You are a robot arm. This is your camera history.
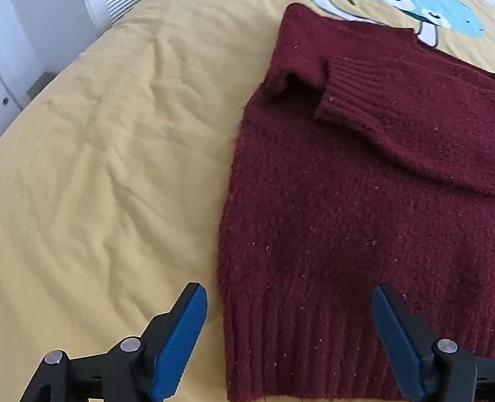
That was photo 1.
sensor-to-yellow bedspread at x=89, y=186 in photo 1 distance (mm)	266
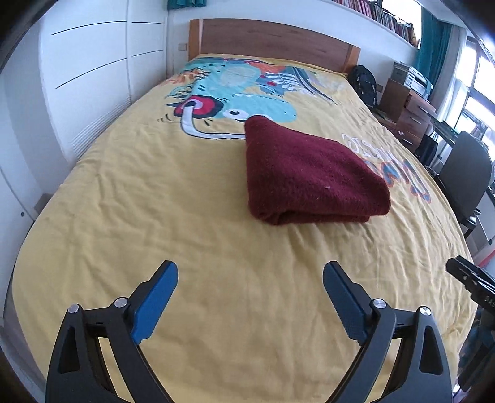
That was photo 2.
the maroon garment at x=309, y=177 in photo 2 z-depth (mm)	281
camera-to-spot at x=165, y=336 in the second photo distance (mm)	188
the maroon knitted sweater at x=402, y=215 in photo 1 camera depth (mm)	214
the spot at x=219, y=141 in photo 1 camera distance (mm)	268
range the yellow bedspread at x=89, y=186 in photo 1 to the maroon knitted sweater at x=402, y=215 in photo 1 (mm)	301
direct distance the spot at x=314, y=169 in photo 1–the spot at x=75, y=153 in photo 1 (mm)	268
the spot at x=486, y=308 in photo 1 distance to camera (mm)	171
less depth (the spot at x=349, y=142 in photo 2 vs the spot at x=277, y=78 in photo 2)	spot at x=349, y=142 in photo 2
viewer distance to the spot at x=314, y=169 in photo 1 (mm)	238
